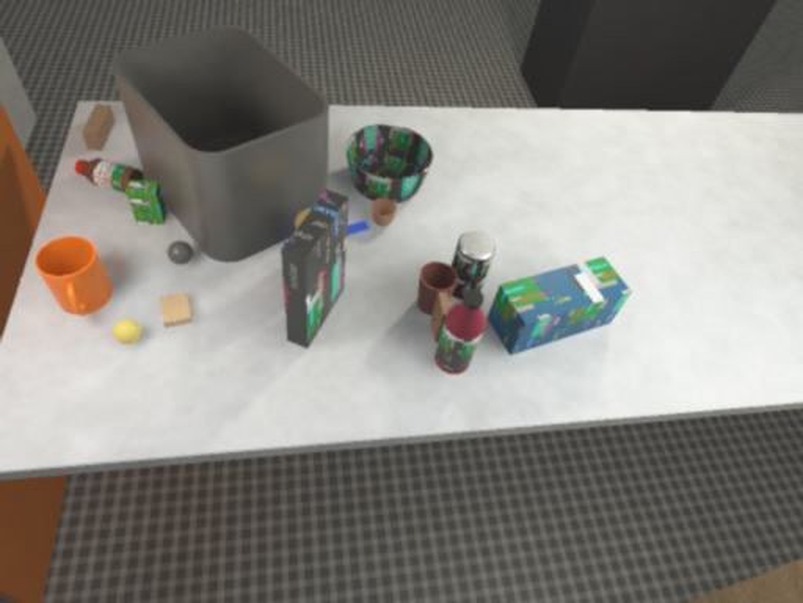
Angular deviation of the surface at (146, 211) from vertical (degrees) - 0°
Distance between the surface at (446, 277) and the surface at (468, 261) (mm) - 61 mm
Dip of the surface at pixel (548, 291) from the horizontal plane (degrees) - 0°
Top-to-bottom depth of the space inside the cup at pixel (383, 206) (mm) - 34 mm
